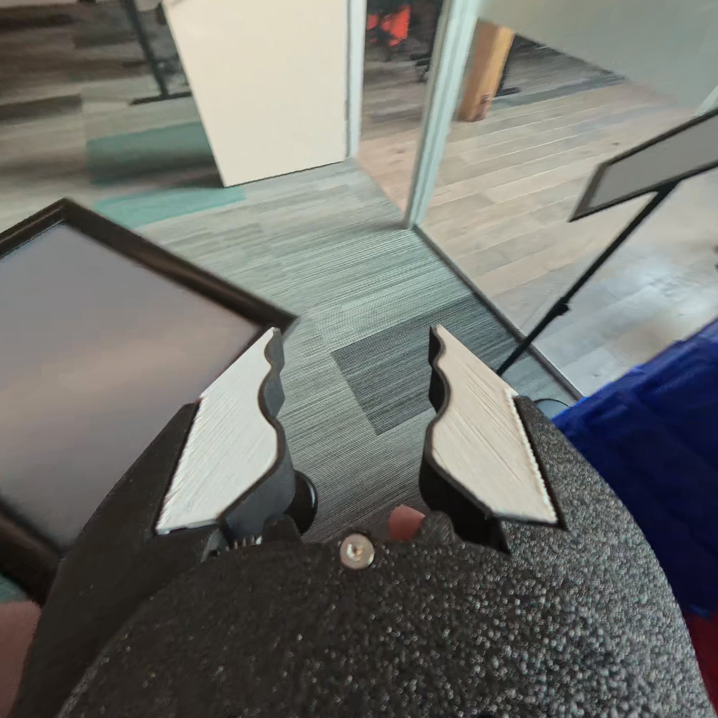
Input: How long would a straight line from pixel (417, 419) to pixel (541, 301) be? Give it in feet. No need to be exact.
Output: 3
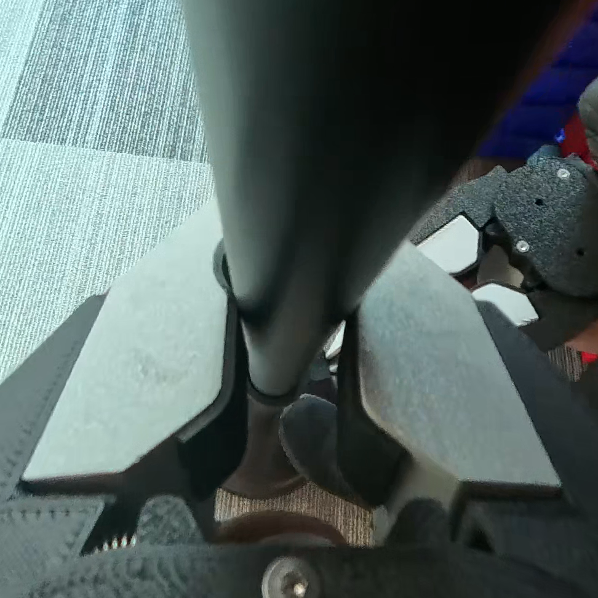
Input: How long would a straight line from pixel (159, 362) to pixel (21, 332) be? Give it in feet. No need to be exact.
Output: 3
